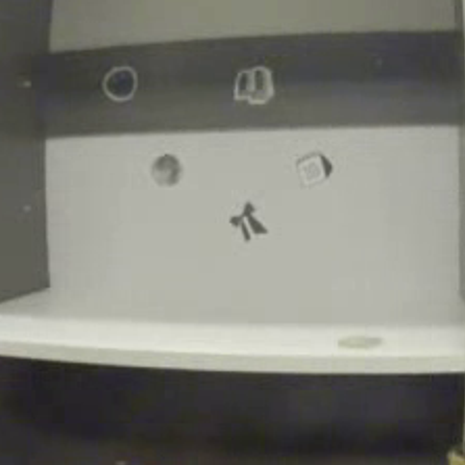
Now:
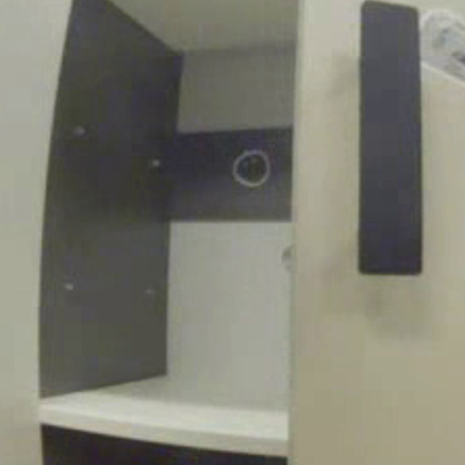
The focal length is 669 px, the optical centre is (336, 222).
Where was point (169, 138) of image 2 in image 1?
[41, 58]
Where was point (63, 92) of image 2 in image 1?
out of view
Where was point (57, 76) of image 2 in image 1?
out of view
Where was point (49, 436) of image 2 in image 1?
out of view
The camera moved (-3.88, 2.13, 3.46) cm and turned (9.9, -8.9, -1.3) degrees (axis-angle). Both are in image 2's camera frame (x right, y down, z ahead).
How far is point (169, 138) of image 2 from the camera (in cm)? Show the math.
Same point in image 1: (41, 58)
Lens distortion: too large to triangulate
Depth by eye ≈ 80.3 cm
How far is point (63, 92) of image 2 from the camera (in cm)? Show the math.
Same point in image 1: out of view, so can't triangulate
Depth by eye ≈ 56.9 cm
